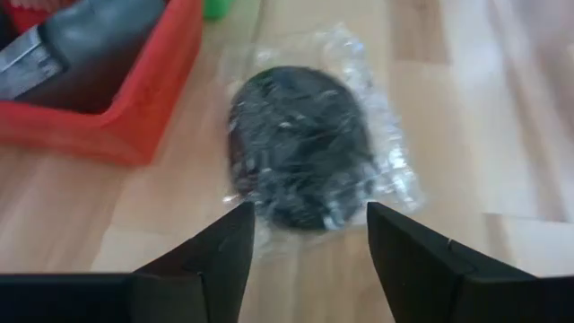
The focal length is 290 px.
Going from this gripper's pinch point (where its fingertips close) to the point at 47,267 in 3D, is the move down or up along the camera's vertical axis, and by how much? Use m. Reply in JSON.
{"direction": "down", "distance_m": 0.025}

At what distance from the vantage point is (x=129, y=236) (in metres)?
0.13

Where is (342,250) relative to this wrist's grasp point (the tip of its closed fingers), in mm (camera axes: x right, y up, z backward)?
(14, -20, -23)

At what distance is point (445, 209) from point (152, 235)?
5.54 inches

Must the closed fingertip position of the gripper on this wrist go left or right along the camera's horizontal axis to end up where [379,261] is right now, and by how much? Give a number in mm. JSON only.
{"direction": "right", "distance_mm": 19}

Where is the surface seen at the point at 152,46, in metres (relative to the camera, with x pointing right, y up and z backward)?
(-0.050, 0.043, -0.105)

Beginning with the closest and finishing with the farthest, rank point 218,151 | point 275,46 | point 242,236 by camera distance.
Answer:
point 242,236 < point 218,151 < point 275,46

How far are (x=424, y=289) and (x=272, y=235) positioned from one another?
2.99 inches

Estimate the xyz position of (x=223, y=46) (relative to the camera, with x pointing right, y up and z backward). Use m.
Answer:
(-0.042, 0.076, -0.187)

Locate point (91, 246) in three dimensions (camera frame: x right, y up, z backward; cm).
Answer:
(-8.7, -3.6, -12.6)

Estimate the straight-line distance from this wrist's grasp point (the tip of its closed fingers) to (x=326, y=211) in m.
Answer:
0.03

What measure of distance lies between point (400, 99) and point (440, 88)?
3.0 centimetres

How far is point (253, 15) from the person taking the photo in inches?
7.97

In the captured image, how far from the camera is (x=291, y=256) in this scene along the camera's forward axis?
0.425 ft

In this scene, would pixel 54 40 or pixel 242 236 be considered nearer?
pixel 242 236

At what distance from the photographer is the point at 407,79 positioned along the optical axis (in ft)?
0.60

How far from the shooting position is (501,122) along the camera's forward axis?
0.563 ft

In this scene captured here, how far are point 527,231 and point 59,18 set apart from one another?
0.802 feet

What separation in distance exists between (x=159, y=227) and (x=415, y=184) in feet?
0.42

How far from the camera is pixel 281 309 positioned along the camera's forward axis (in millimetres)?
120

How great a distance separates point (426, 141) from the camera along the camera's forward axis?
16.2cm

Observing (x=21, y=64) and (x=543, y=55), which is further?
(x=543, y=55)

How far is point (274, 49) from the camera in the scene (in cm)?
18.8

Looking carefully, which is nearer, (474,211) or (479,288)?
(479,288)

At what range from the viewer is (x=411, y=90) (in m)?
0.18

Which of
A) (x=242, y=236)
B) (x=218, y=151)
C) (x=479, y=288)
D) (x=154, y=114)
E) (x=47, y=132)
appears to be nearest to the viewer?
(x=479, y=288)

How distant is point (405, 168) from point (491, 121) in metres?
0.07
